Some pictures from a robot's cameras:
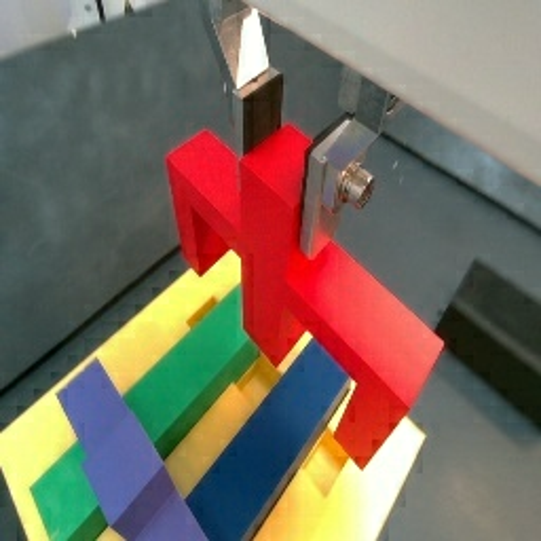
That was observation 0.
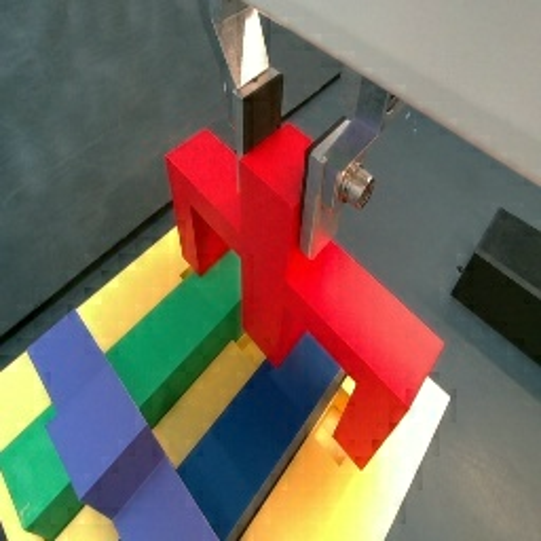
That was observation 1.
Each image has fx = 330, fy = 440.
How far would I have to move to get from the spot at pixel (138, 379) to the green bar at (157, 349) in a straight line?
1.7 centimeters.
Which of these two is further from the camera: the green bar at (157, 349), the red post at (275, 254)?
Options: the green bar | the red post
the green bar
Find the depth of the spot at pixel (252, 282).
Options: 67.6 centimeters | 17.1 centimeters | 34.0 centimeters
17.1 centimeters
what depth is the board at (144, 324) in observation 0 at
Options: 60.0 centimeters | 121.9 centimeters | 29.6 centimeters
29.6 centimeters
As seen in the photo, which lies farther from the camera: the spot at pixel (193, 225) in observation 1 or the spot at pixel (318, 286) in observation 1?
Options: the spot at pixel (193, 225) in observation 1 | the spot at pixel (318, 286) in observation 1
the spot at pixel (193, 225) in observation 1
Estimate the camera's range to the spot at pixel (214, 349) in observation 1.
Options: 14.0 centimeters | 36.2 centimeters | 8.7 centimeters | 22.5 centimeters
22.5 centimeters
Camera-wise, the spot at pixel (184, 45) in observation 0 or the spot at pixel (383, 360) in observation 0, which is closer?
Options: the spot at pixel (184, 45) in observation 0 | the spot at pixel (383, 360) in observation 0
the spot at pixel (383, 360) in observation 0
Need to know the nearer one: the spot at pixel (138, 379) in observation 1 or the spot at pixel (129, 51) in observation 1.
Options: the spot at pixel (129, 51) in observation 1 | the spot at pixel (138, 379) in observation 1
the spot at pixel (138, 379) in observation 1
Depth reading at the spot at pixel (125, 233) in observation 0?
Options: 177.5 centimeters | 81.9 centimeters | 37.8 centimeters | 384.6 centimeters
37.8 centimeters
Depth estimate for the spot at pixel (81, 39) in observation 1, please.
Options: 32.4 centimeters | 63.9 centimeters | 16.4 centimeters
32.4 centimeters
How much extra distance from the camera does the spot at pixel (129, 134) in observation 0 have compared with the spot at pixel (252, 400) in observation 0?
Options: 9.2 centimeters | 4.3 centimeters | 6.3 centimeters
9.2 centimeters
